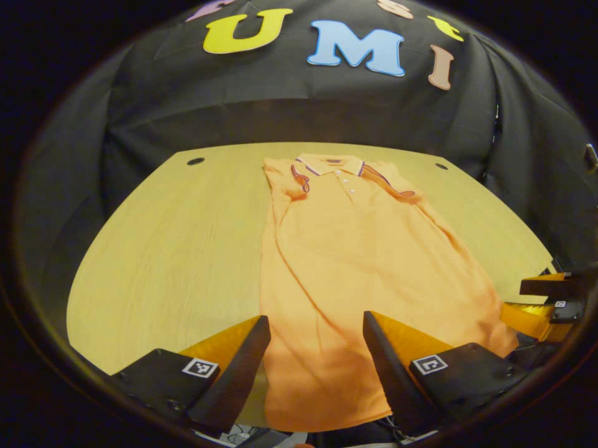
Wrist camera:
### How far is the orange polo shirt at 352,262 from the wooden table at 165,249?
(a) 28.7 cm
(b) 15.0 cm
a

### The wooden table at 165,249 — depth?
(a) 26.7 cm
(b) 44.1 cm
a

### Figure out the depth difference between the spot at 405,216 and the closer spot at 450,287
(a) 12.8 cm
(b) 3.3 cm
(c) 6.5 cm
a

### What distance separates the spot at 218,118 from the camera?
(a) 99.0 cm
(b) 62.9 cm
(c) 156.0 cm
b

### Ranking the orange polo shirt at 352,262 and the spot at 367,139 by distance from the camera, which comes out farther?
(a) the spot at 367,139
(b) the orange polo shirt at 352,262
a

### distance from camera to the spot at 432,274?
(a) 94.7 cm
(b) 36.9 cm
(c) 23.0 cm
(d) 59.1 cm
c

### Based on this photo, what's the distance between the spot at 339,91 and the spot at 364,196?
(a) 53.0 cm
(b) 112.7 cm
a

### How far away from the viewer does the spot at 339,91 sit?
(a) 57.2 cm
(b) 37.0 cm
a

